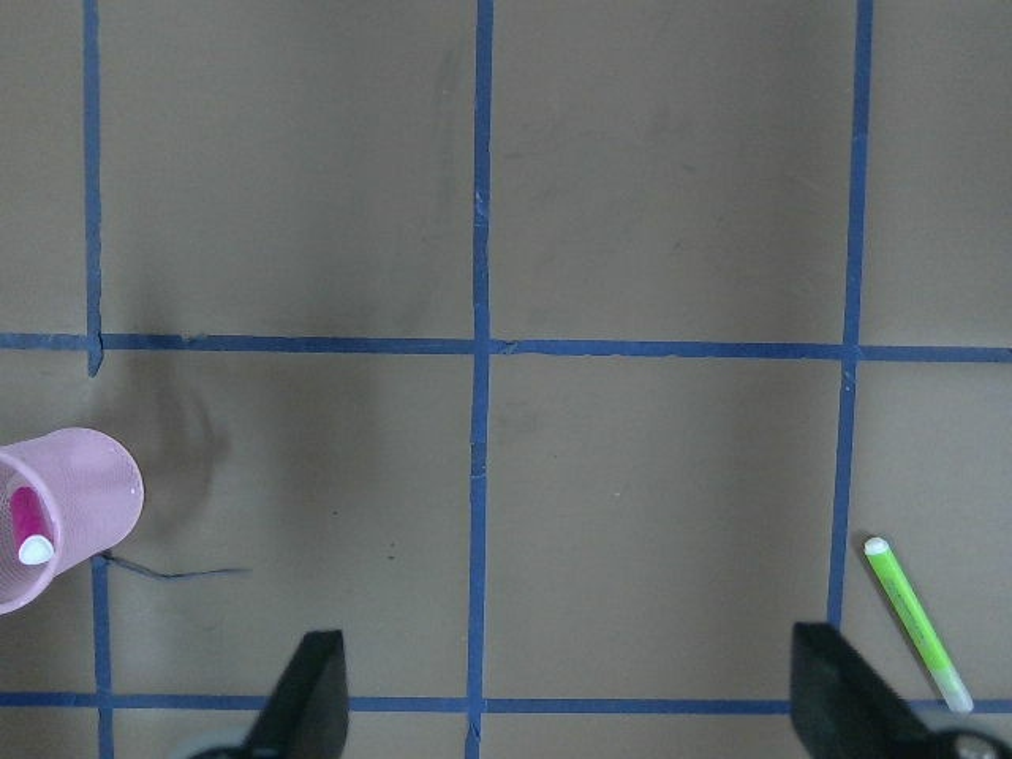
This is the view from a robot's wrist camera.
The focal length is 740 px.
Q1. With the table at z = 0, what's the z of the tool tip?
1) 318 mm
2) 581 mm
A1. 1

